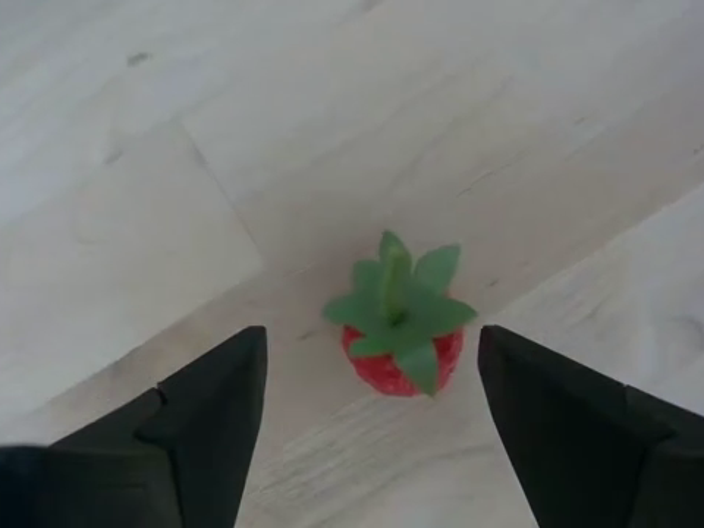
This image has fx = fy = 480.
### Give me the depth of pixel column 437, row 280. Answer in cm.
13.3

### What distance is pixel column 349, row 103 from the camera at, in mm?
135

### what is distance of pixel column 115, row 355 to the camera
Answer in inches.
5.2

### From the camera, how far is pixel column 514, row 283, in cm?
14.5

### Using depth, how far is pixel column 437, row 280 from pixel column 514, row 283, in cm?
2.8

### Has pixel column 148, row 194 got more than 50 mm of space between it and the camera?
Yes.

